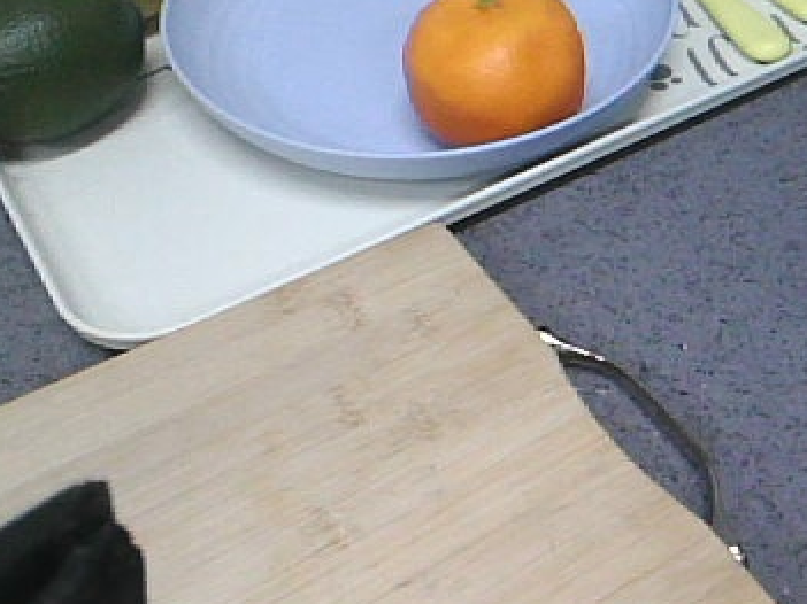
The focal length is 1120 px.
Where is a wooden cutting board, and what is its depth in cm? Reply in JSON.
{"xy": [414, 572], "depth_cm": 32.8}
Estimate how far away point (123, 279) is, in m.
0.424
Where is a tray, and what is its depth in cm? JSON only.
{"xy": [155, 223], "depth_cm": 44.5}
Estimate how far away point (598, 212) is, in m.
0.453
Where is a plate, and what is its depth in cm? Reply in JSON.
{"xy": [288, 17], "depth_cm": 54.3}
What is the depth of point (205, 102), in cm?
44.9
